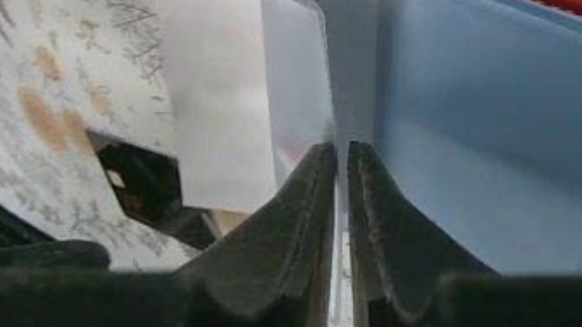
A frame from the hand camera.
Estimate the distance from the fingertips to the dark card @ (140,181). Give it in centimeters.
19.2cm
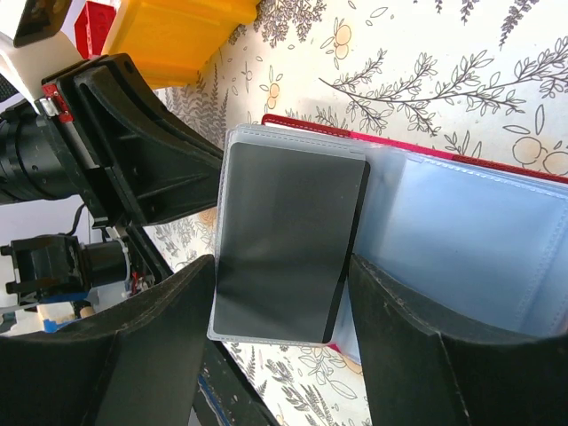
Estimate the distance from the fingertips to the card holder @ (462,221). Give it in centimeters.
7.3cm
